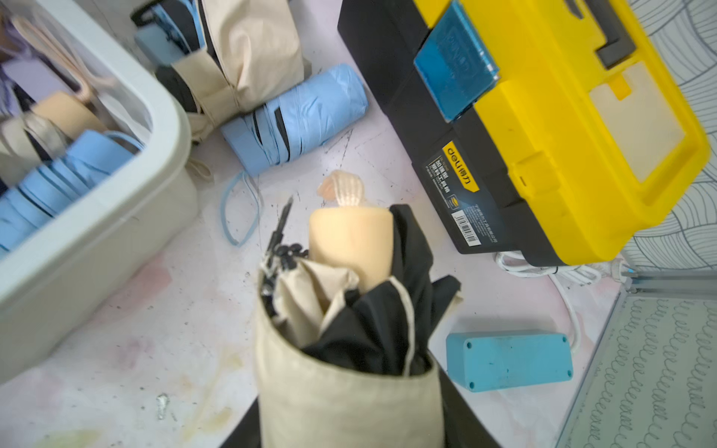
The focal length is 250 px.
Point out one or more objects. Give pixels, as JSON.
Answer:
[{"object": "beige umbrella", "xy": [341, 372]}]

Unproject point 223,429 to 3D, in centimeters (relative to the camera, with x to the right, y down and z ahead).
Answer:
(-11.4, 17.0, 21.7)

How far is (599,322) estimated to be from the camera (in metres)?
0.380

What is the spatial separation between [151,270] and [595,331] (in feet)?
1.877

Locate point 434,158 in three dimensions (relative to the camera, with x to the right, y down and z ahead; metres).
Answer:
(0.090, -0.064, 0.284)

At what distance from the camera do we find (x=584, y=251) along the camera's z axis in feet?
0.594

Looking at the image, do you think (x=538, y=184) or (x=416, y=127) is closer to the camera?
(x=538, y=184)

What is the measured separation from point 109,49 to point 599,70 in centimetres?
30.6

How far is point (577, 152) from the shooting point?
0.170 meters

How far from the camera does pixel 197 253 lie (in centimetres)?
23.8

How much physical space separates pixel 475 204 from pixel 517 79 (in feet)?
0.377

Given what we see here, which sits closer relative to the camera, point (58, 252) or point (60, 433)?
point (58, 252)

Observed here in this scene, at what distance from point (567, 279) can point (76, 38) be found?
21.44 inches

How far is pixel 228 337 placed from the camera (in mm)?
232

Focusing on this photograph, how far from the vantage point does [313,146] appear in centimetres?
27.6

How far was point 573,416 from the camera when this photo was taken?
359 mm

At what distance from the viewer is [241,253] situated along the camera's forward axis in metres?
0.250

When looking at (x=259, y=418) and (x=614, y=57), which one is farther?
(x=614, y=57)
